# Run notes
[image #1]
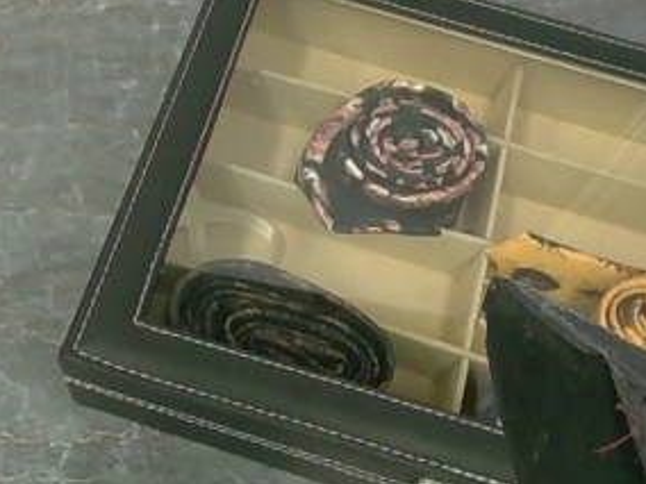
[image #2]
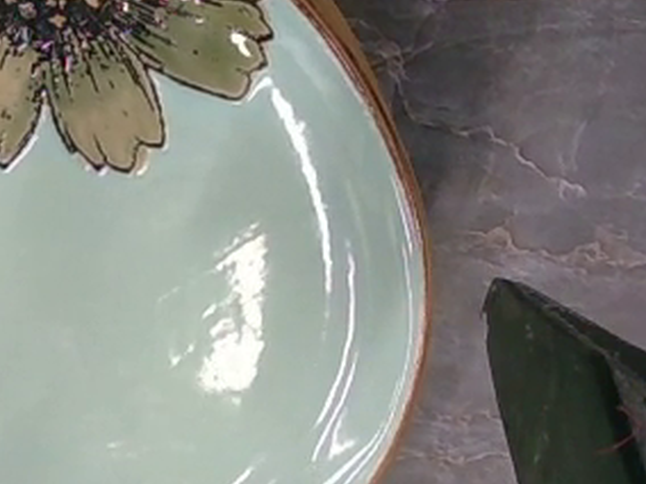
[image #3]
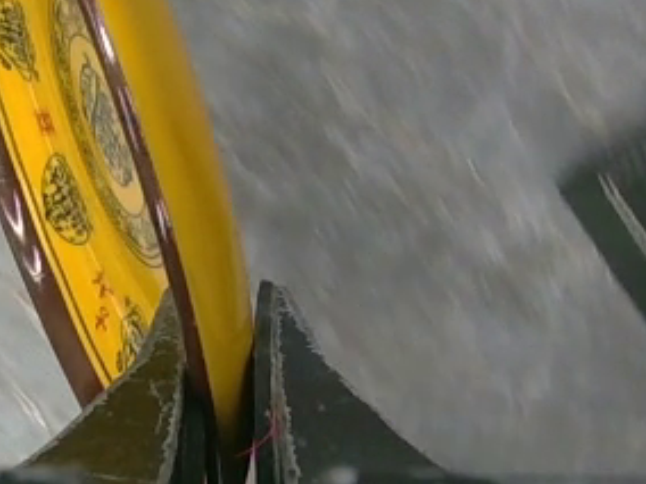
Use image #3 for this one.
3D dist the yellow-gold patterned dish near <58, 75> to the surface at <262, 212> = 0.167 meters
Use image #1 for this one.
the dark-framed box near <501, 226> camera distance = 0.456 meters
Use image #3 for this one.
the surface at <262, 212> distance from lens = 0.353 meters
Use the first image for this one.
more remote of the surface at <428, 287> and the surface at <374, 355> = the surface at <428, 287>
